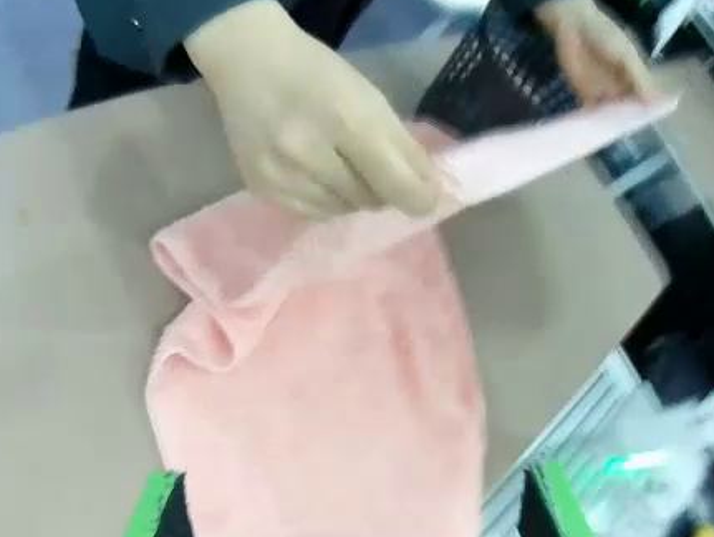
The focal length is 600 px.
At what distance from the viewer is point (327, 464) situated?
0.56 meters

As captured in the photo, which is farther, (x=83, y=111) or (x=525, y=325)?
(x=525, y=325)

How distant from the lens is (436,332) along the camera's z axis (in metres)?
0.70

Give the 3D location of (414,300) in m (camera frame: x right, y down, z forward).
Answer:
(0.068, 0.038, 0.705)

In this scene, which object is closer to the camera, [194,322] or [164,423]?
[164,423]

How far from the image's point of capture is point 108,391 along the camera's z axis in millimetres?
487

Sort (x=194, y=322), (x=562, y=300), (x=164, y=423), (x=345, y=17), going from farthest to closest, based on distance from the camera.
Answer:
1. (x=562, y=300)
2. (x=345, y=17)
3. (x=194, y=322)
4. (x=164, y=423)

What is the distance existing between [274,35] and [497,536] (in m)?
0.75

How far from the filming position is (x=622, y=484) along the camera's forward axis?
0.95 m

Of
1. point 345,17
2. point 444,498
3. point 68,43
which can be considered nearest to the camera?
point 444,498

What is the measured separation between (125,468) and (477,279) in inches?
19.64

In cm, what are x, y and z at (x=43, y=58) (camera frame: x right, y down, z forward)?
(-93.7, -64.7, 156.9)

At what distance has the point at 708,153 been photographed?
6.219 feet

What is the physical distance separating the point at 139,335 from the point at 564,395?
0.55 meters

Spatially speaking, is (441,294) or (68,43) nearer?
(441,294)

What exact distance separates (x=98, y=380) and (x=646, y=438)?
2.940 feet

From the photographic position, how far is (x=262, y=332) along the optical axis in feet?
1.91

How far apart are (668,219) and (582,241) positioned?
3.841 feet

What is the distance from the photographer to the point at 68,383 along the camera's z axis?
18.51 inches

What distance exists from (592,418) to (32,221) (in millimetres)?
933

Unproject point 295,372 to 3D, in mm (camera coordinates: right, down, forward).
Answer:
(-61, 102, 586)

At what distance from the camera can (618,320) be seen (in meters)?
0.91

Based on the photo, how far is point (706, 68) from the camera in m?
2.47
